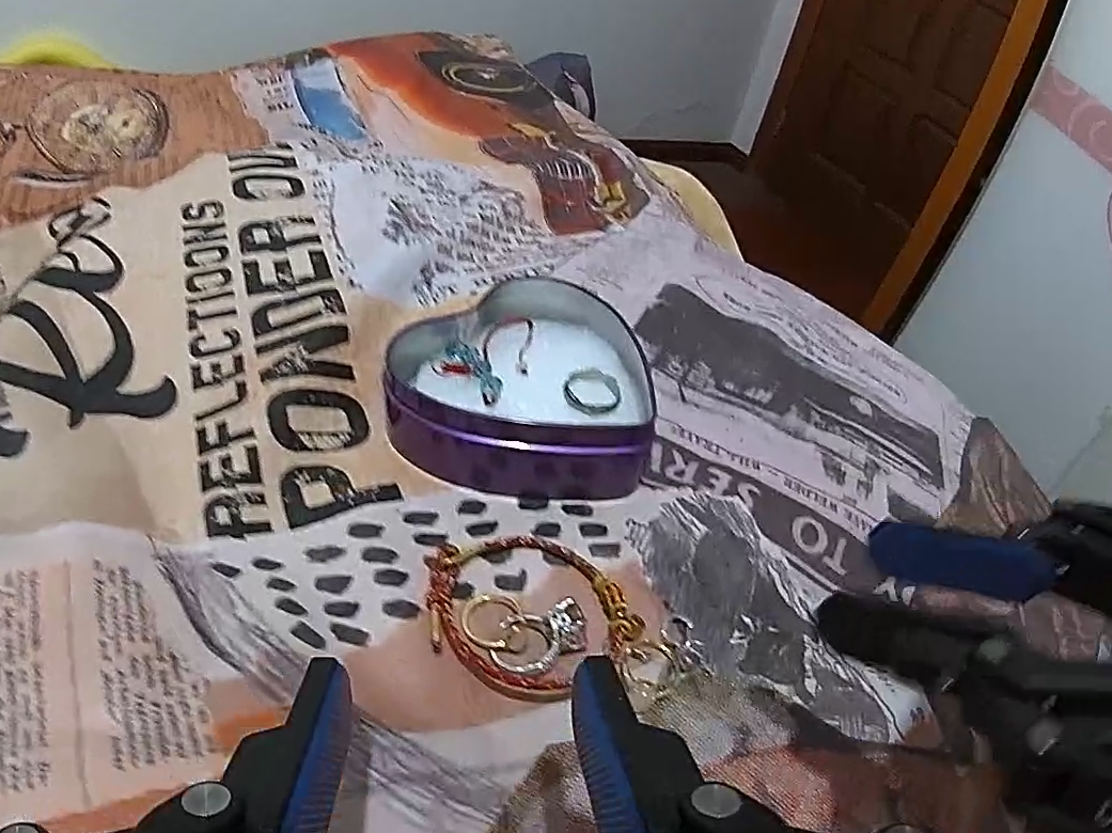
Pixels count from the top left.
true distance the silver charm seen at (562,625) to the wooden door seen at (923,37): 202 centimetres
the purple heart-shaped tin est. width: 10 centimetres
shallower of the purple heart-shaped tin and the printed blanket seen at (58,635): the printed blanket
